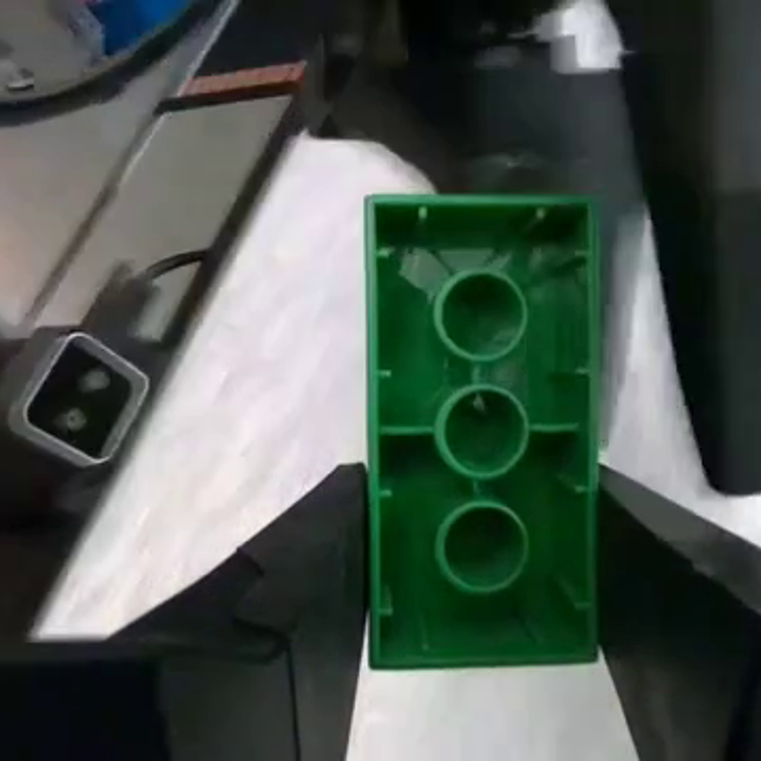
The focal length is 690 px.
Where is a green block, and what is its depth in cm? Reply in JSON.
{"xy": [483, 261], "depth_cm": 10.3}
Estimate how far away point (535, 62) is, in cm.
12.8
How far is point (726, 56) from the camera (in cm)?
7.0
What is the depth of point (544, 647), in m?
0.097
